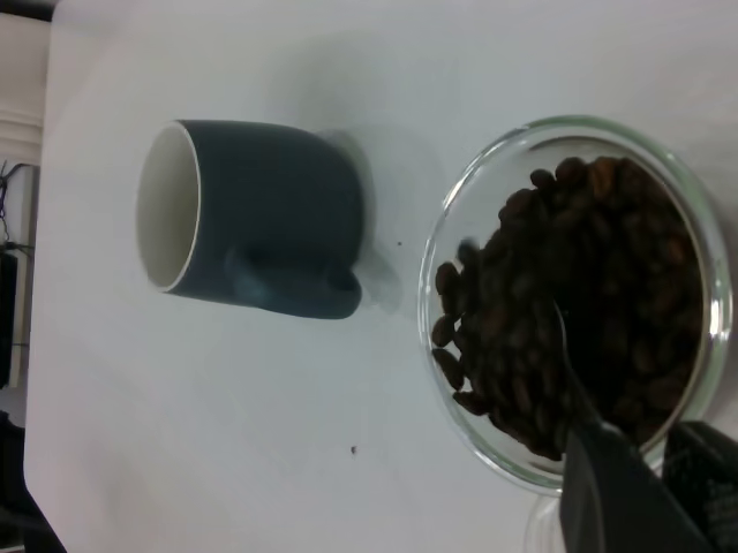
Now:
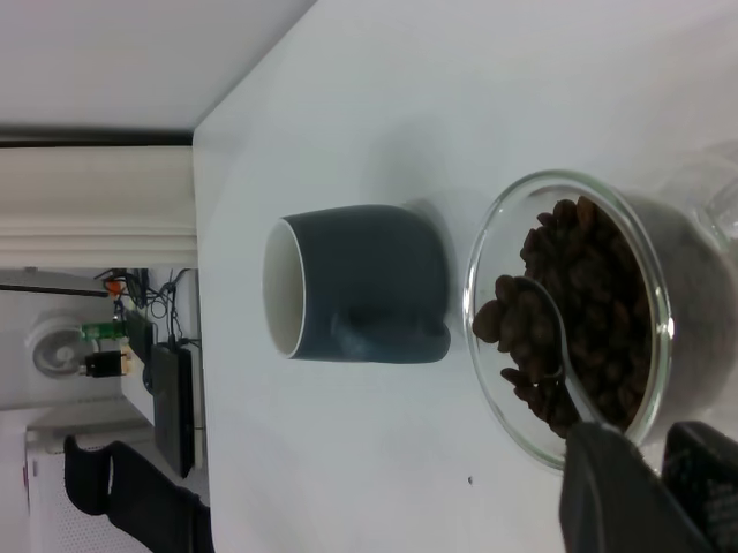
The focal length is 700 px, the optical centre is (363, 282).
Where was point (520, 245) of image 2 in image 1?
[502, 205]
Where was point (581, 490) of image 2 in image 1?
on the gripper
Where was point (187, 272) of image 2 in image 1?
[24, 168]
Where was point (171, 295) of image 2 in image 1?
[1, 191]
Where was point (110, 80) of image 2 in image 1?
out of view
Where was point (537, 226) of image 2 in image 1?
[532, 186]
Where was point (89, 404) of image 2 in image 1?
out of view
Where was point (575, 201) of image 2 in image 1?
[590, 160]
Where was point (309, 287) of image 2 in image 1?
[205, 212]
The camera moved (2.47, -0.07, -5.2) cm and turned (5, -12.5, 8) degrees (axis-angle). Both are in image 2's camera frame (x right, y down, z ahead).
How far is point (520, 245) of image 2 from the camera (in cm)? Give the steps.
In image 1: (502, 205)
Lens distortion: small
With the camera's turn undone = (502, 205) rotated by (-5, 12.5, -8) degrees = (660, 232)
Shift in x = 660 - 520 = 140 px
Pixels from centre = 660 - 363 = 297 px
Depth = (focal length * move right - pixels from centre * move ahead) / shift = (700 * 2.47 - 297 * (-5.2)) / 140 = (1729 - (-1544.4)) / 140 = 3273.4 / 140 = 23.4 cm
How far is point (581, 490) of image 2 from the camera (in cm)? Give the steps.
In image 1: it moves with the camera, so can't triangulate
Depth by eye ~ 11.3 cm
